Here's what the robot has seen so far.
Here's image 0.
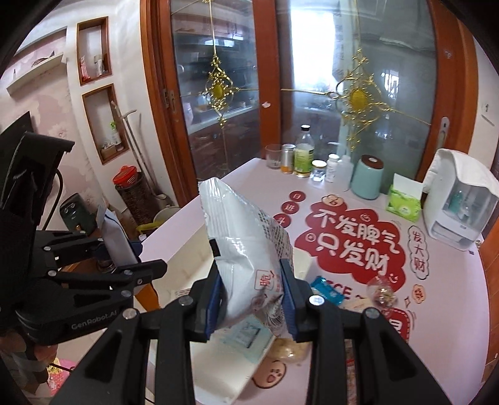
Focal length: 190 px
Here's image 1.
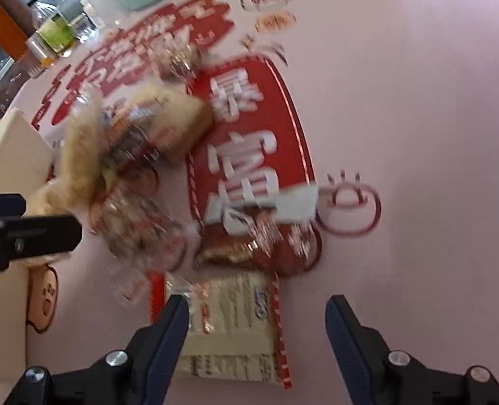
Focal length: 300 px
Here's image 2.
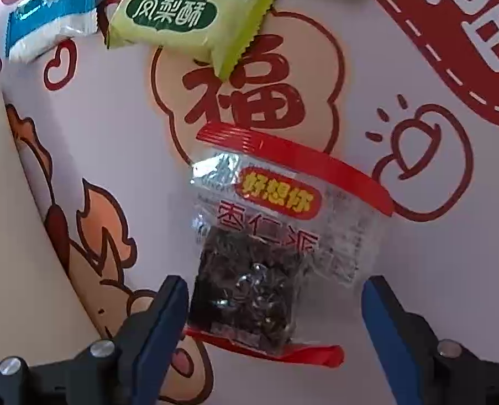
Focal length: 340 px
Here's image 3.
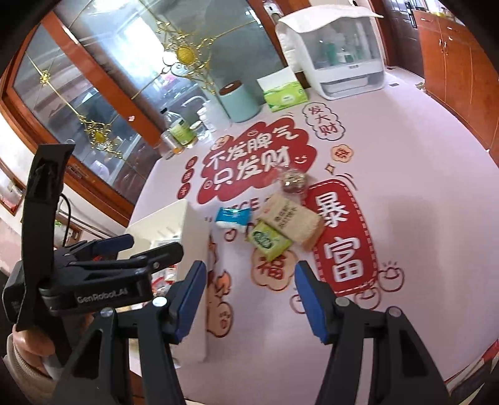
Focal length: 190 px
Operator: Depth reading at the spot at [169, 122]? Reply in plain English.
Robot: About 0.629 metres from the camera.
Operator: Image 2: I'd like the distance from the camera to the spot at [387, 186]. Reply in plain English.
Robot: Maybe 0.121 metres.
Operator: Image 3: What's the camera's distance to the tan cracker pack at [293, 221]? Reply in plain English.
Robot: 0.311 metres, roughly.
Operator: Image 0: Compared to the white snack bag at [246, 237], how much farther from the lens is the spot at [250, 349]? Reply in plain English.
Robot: Approximately 0.156 metres.
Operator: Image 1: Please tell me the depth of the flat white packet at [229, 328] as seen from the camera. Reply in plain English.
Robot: Roughly 0.147 metres from the viewpoint.
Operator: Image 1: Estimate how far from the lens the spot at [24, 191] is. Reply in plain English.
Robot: Looks like 0.259 metres.
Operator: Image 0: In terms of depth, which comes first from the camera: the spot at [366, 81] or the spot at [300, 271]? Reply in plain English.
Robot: I'd say the spot at [300, 271].
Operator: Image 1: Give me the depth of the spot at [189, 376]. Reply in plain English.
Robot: I'd estimate 0.150 metres.
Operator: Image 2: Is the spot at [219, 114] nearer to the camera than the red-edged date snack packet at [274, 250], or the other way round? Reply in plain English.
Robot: The red-edged date snack packet at [274, 250] is closest.
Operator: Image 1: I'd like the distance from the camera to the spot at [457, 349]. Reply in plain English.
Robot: I'd say 0.115 metres.
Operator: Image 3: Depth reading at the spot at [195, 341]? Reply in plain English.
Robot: Maybe 0.246 metres.
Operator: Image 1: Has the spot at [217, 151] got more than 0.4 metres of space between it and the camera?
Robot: No
